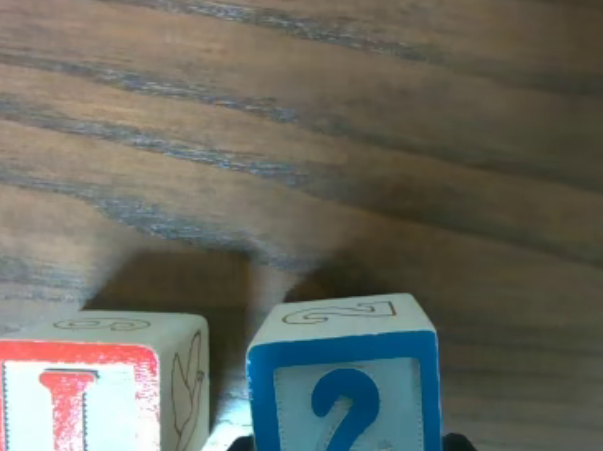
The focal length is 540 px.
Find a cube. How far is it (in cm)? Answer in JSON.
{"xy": [341, 366], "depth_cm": 8.1}
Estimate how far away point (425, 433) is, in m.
0.08
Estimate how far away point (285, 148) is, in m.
0.11
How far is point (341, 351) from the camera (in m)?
0.08
